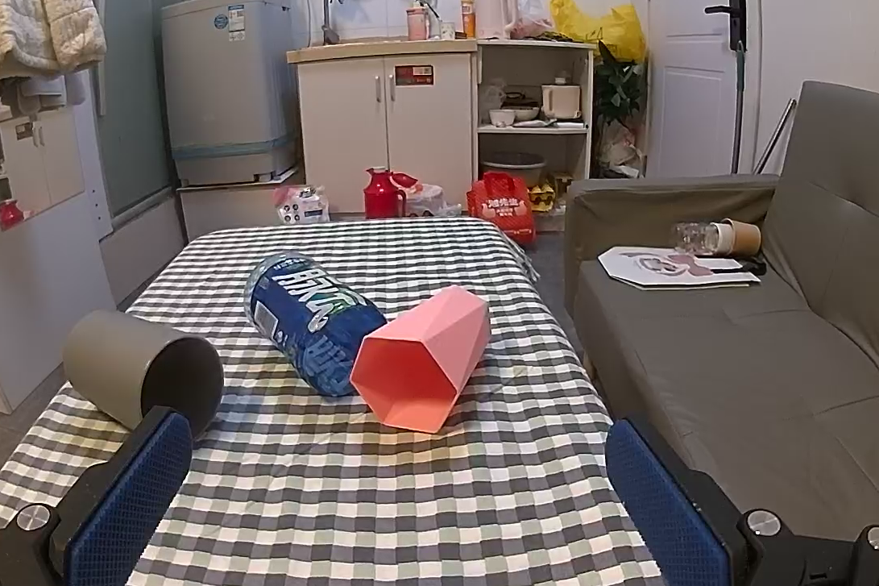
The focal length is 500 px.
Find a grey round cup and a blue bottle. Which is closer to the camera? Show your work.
Grey round cup: pixel (126, 366), depth ≈ 24.9 cm
Blue bottle: pixel (319, 322), depth ≈ 29.4 cm
Compare the depths: 24.9 < 29.4
Answer: grey round cup
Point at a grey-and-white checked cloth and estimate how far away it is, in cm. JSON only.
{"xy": [346, 584], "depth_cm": 19.1}
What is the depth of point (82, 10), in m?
0.90
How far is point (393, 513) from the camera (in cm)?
23.0
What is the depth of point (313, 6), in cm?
209.7
